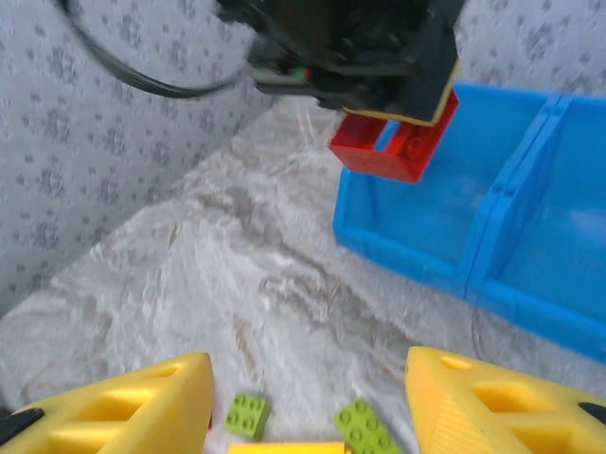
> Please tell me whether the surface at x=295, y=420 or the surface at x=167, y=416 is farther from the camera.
The surface at x=295, y=420.
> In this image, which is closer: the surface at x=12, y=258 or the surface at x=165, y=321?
The surface at x=165, y=321.
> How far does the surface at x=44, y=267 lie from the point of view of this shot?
59.6cm.
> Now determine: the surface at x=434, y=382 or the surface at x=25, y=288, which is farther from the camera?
The surface at x=25, y=288.
